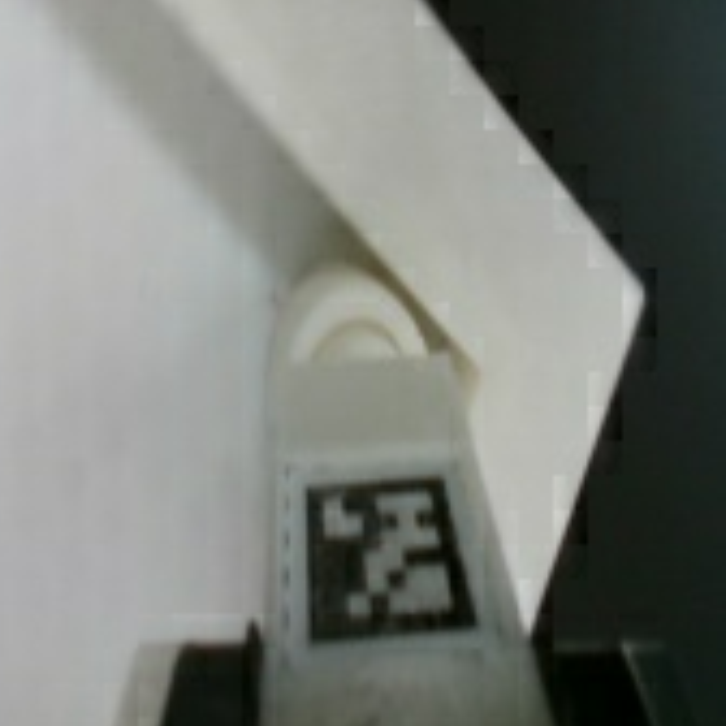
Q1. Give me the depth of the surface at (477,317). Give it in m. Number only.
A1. 0.137

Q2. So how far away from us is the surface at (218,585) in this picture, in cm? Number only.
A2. 15.8

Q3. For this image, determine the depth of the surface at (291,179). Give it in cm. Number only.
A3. 15.1

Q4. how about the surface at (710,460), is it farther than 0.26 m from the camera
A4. no

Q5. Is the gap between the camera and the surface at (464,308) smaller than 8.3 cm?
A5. no

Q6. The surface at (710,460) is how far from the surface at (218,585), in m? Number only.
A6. 0.128

